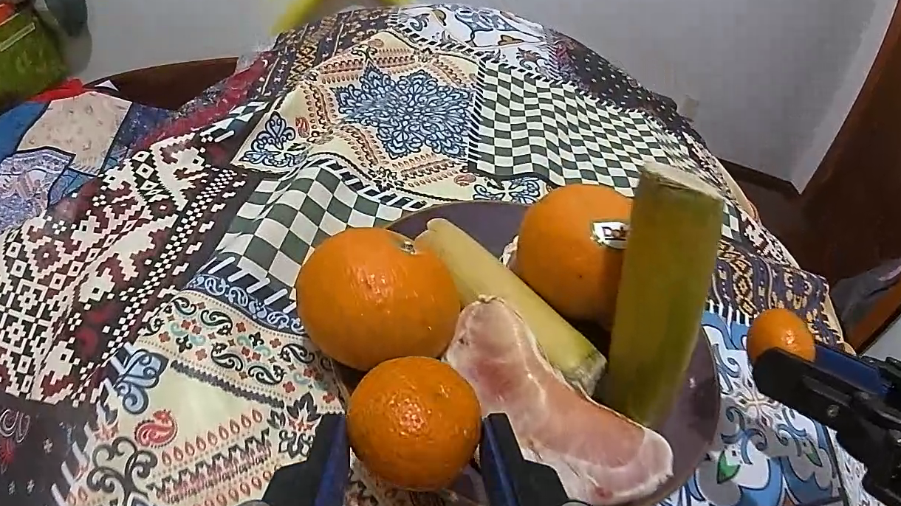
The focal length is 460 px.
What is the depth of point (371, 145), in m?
0.31
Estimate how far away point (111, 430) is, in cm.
13.7
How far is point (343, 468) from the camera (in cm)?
10.1
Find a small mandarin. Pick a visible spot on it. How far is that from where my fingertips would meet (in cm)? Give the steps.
Where the fingertips would meet: at (417, 430), depth ≈ 13.1 cm
Small mandarin: at (413, 421), depth ≈ 10.9 cm
Ahead = object depth − fingertip depth = 10.9 − 13.1 = -2.2 cm
Right of the fingertips ≈ -0.1 cm
Down from the fingertips ≈ -0.8 cm
Total distance = √(ahead² + right² + down²) = √((-2.2)² + (-0.1)² + (-0.8)²) = 2.3 cm
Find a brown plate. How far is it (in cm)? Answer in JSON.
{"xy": [699, 419], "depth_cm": 17.7}
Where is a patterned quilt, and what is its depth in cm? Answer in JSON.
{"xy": [135, 309], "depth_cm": 18.4}
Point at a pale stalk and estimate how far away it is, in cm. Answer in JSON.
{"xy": [511, 297], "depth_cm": 18.7}
